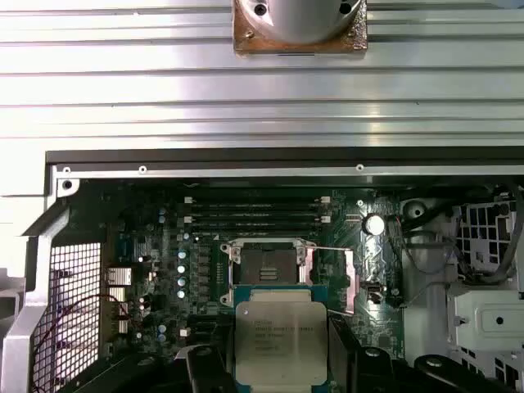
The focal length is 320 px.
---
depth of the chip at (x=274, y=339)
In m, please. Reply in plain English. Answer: It's 0.145m away.
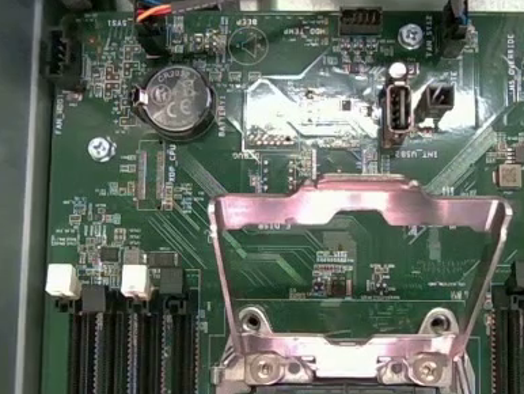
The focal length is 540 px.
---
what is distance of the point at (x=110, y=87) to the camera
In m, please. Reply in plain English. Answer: I'd say 0.174m.
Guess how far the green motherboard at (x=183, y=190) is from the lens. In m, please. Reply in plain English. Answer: That's 0.167m.
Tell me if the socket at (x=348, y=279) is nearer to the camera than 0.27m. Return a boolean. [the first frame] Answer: false
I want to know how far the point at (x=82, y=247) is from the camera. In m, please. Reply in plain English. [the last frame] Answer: About 0.167m from the camera.
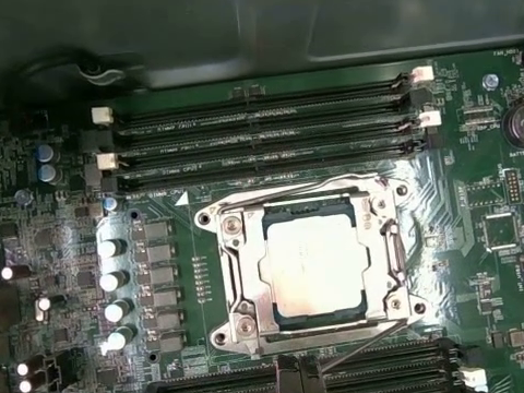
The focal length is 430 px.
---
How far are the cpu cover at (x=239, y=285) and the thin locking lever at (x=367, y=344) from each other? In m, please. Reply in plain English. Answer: Just about 0.065m.
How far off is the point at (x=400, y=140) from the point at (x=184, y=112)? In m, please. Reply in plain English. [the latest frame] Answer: Looks like 0.103m.
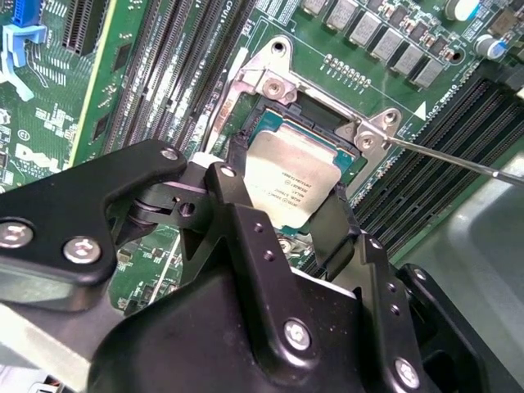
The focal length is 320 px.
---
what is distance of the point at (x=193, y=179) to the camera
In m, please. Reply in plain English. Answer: It's roughly 0.109m from the lens.
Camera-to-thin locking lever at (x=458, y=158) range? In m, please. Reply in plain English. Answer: The depth is 0.145m.
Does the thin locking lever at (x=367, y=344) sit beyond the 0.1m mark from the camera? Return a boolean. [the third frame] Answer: true
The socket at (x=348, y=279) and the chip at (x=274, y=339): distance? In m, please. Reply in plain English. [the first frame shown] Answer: Best guess: 0.219m.
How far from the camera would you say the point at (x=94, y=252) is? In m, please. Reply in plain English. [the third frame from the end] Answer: I'd estimate 0.167m.
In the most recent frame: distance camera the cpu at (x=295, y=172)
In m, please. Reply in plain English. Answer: 0.143m from the camera.
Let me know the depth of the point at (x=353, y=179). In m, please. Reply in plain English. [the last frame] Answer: Its depth is about 0.155m.
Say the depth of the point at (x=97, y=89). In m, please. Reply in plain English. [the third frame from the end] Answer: 0.175m from the camera.
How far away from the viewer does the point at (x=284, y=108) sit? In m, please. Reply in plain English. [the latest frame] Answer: Estimated at 0.134m.
